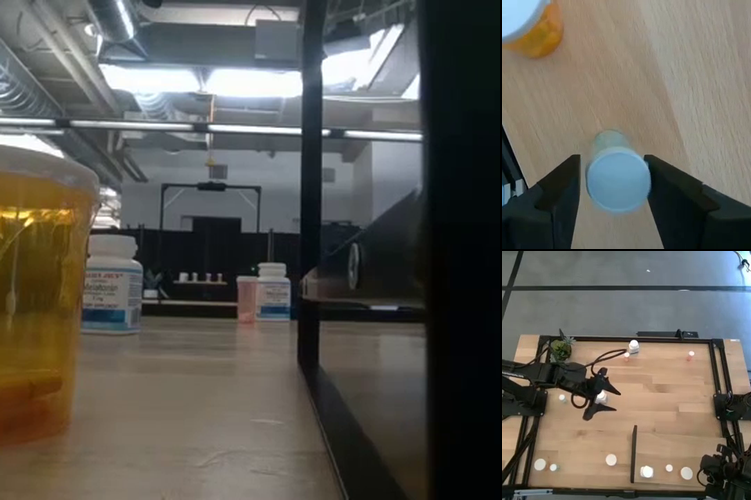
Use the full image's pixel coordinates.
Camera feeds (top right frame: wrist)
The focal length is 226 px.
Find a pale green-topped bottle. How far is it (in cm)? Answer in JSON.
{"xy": [617, 181], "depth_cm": 9.0}
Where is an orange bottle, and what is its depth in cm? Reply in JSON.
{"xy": [543, 31], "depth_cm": 11.4}
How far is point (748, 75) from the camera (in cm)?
14.3
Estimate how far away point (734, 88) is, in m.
0.145
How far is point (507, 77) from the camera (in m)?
0.145
